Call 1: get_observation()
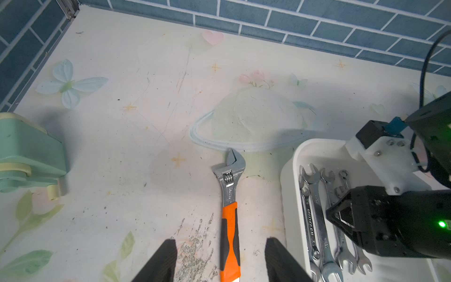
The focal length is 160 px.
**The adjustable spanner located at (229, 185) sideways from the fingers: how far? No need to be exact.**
My estimate is 14 mm to the right.

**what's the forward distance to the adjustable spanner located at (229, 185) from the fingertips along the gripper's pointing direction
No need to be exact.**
About 141 mm along the axis.

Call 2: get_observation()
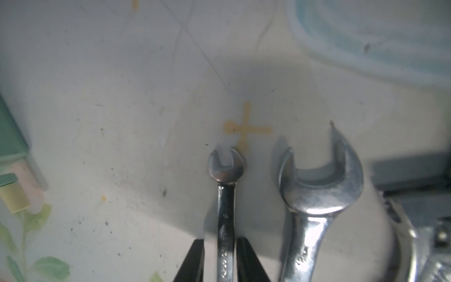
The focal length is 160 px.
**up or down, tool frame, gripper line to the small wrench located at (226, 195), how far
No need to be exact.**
Offset is 26 mm up.

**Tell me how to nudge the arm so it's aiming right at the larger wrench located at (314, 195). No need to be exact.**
You'd go 47 mm to the right and 33 mm up.

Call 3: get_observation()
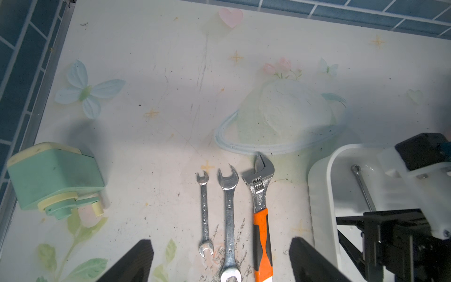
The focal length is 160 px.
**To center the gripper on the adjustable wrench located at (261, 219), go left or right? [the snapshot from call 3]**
I'd say right.

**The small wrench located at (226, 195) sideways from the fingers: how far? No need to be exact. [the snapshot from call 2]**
Around 3 mm to the right.

